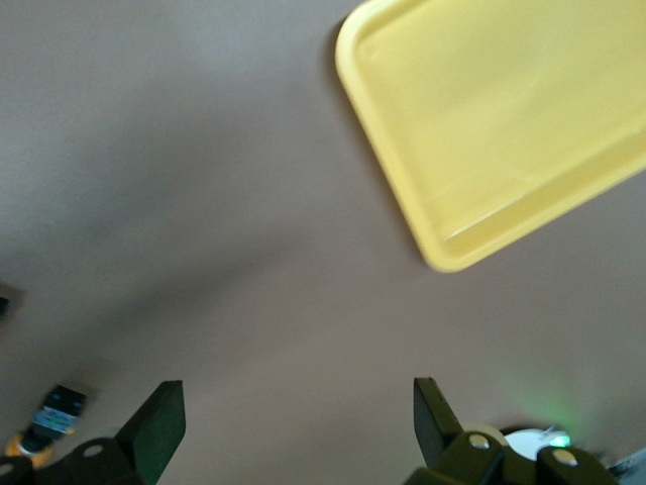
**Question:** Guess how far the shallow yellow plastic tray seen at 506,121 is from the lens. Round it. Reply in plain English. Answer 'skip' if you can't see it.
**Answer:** That's 37 centimeters.

